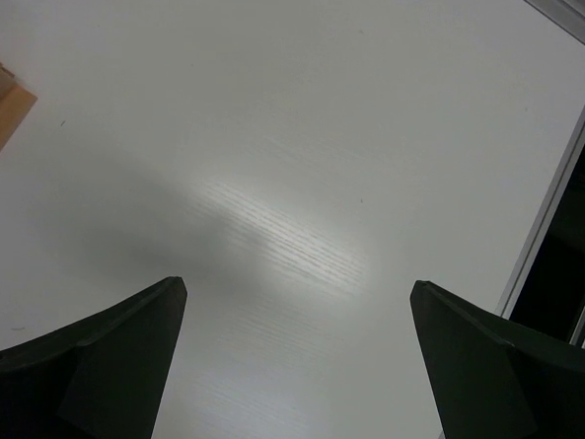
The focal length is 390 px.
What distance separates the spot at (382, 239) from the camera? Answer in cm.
41.0 cm
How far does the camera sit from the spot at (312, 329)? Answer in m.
0.396 m
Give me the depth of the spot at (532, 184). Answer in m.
0.444 m
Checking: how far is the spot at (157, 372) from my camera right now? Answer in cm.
12.0 cm
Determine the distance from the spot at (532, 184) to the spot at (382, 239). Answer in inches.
7.8 in
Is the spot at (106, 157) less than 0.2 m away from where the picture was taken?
no
